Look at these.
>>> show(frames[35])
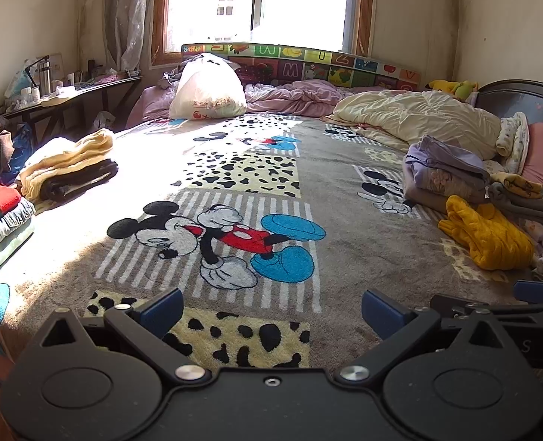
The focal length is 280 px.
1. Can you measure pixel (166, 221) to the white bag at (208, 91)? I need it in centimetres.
98.5 cm
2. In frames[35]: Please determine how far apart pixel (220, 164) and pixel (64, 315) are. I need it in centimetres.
70.3 cm
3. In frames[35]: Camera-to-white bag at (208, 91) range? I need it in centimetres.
123.9 cm
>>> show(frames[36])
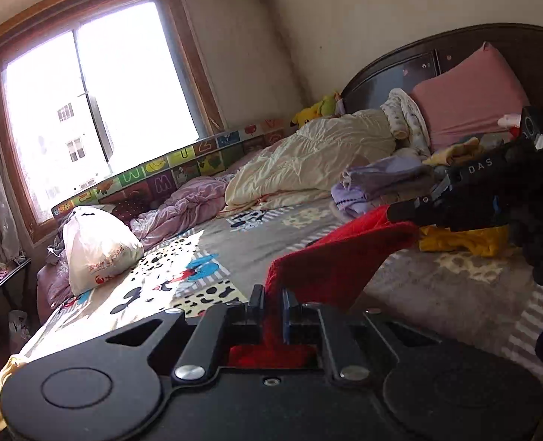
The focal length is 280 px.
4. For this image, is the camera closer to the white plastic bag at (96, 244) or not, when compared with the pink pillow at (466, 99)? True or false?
false
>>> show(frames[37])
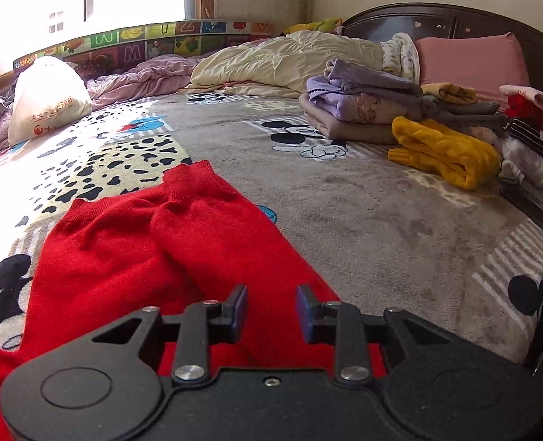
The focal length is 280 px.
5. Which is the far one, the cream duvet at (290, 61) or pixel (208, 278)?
the cream duvet at (290, 61)
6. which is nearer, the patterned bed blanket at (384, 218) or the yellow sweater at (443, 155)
the patterned bed blanket
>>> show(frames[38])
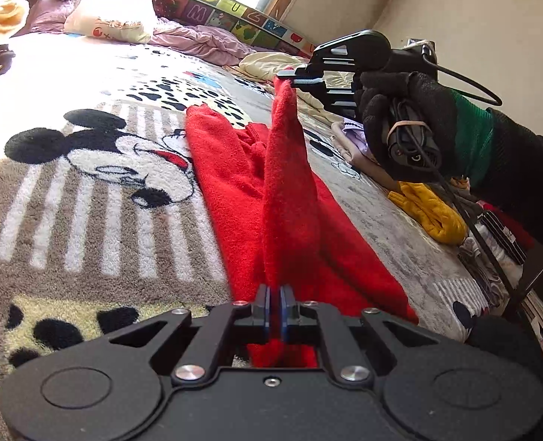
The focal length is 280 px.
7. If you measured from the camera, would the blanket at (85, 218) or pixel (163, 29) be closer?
the blanket at (85, 218)
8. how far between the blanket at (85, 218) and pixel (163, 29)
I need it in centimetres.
131.8 cm
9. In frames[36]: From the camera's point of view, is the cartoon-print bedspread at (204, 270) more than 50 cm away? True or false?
true
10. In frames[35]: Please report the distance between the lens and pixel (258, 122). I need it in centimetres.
122.3 cm
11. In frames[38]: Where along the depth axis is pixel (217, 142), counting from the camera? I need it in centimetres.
31.1 cm
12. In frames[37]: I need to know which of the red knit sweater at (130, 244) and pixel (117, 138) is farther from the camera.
pixel (117, 138)
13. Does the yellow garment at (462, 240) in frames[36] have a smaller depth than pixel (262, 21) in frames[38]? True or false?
true
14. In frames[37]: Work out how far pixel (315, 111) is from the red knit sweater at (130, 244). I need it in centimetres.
51.4 cm
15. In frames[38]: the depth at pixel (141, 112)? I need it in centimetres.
32.5 cm
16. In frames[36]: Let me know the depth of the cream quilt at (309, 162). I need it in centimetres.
108.0 cm
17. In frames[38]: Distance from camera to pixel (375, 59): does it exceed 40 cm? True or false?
false
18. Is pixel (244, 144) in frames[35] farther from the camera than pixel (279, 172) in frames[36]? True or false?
false
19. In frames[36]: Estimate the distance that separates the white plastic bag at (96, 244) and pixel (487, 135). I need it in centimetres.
162.0 cm
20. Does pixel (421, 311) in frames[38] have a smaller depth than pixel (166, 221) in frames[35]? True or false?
true
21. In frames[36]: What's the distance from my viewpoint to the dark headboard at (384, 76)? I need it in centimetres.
128.9 cm
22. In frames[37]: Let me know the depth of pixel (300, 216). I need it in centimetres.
30.8 cm
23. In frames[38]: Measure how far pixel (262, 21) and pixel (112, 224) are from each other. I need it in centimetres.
187.7 cm
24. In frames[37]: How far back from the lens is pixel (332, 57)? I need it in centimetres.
91.5 cm
